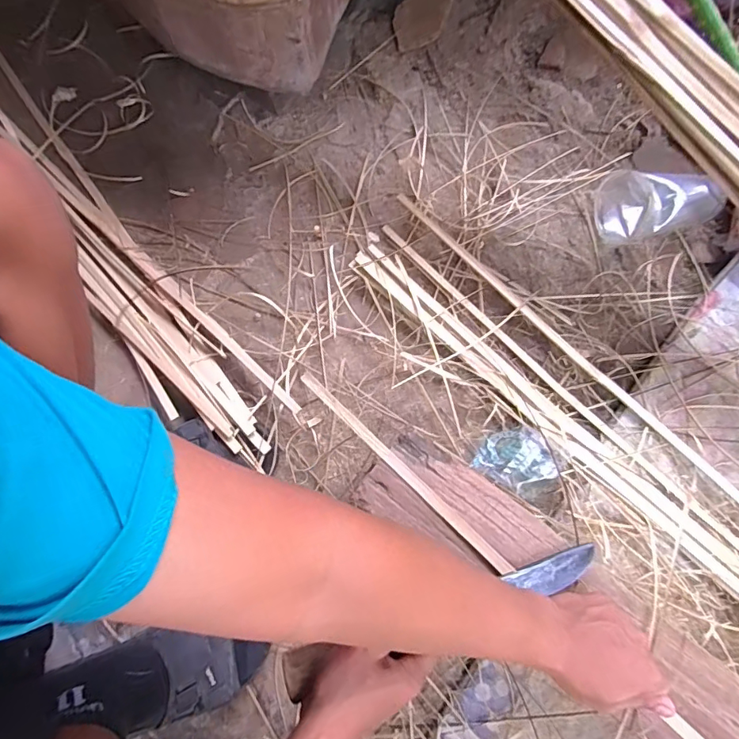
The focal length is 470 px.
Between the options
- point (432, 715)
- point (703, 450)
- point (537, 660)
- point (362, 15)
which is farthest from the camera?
point (362, 15)

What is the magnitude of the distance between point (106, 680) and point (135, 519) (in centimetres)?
37.3

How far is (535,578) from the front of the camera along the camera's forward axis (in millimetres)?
442

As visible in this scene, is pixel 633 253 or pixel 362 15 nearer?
pixel 633 253

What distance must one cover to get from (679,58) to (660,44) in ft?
0.08

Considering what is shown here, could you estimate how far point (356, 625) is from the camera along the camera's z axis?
28.8cm

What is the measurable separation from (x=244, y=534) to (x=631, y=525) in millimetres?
510

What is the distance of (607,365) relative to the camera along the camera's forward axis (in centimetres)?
63.5

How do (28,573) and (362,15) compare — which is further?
(362,15)

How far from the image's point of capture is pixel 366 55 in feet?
2.44

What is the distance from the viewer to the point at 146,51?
30.22 inches

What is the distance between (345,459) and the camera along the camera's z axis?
59.3 centimetres

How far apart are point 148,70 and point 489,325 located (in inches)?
26.59

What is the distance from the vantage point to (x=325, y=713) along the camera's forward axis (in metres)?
0.36

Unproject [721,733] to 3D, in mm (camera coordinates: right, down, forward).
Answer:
(327, 339, 437)

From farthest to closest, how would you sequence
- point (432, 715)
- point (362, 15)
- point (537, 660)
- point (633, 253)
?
point (362, 15) → point (633, 253) → point (432, 715) → point (537, 660)

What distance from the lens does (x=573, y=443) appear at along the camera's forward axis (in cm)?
57.4

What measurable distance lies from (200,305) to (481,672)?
0.57 m

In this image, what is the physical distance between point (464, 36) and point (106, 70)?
1.869ft

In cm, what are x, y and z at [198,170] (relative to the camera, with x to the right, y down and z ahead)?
(-25.6, -29.7, 70.2)

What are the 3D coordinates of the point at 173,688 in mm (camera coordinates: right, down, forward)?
(-194, 316, 458)

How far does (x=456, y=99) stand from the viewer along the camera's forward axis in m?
0.72

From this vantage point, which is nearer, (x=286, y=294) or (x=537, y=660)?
(x=537, y=660)
